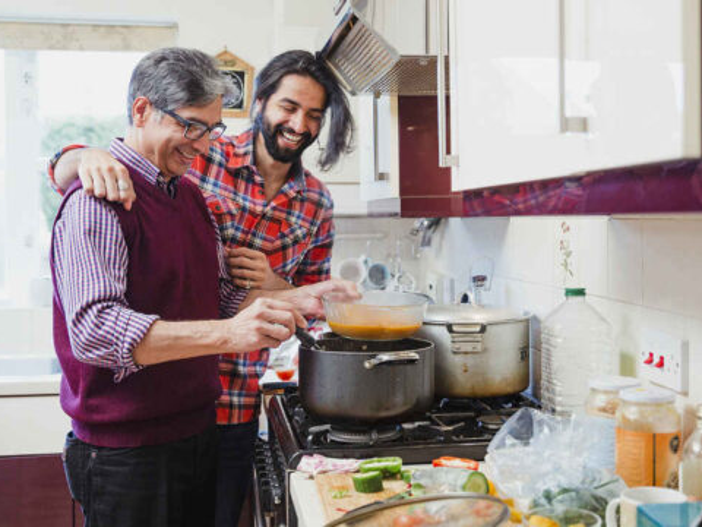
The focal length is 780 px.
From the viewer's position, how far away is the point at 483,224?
2.58 m

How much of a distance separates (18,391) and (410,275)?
5.59ft

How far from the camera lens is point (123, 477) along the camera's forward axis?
1.65m

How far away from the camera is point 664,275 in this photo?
1.37 meters

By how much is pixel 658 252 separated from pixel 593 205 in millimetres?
602

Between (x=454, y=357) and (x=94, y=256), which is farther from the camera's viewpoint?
(x=454, y=357)

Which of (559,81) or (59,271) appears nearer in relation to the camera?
(559,81)

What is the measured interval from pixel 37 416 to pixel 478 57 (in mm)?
2201

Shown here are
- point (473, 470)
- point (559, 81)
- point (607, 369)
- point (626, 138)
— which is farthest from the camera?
point (607, 369)

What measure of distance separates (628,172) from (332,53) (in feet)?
4.69

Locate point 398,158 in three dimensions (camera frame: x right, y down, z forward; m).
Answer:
(0.13, -0.29, 2.18)

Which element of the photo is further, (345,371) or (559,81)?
(345,371)

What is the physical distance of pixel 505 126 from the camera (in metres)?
1.11

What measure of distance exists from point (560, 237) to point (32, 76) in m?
2.70

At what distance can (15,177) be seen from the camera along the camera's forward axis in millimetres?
3594

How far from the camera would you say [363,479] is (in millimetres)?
1293

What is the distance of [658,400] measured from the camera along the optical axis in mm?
1157

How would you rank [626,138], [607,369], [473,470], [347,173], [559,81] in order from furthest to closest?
[347,173]
[607,369]
[473,470]
[559,81]
[626,138]

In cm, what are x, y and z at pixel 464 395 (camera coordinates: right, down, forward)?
(27, 31, 183)

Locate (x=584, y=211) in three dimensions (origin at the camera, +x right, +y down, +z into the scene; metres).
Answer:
(0.27, -0.06, 0.89)

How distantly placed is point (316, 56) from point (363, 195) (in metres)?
0.75

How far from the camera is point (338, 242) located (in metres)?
3.70

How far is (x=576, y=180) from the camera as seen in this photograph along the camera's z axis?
0.90 metres
